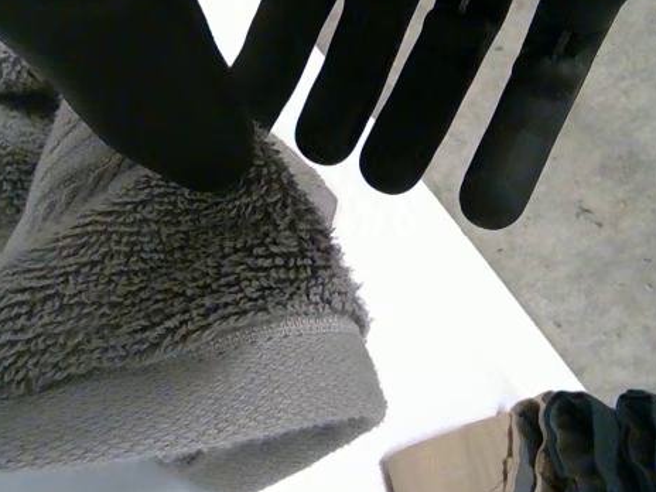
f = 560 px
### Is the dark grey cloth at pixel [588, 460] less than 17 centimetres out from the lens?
no

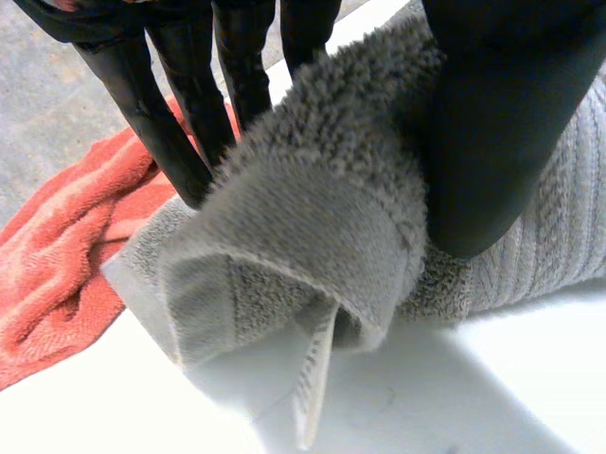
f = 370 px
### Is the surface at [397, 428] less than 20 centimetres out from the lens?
yes

